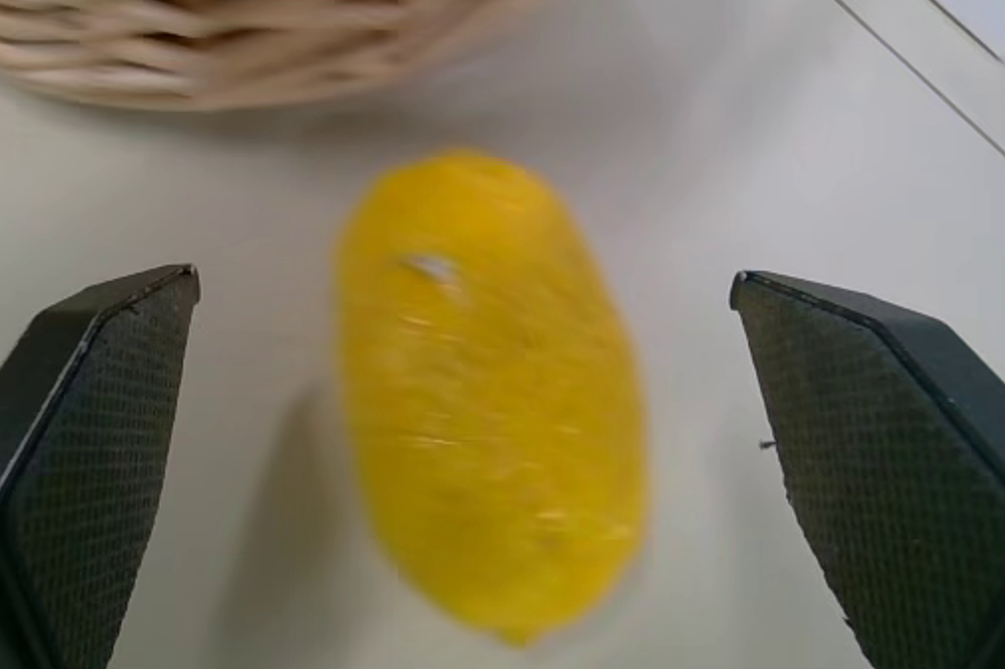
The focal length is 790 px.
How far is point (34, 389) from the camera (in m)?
0.065
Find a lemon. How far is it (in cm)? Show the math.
Location: (492, 397)
Endpoints: (438, 155), (544, 634)
Size in pixels = √((544 − 438)² + (634 − 155)²) = 491 px
Actual size ≈ 7.0 cm
Distance from the camera = focal length × actual size ÷ size in pixels = 790 × 7.0 ÷ 491 = 11.3 cm
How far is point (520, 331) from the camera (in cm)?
10.7
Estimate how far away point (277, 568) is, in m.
0.115
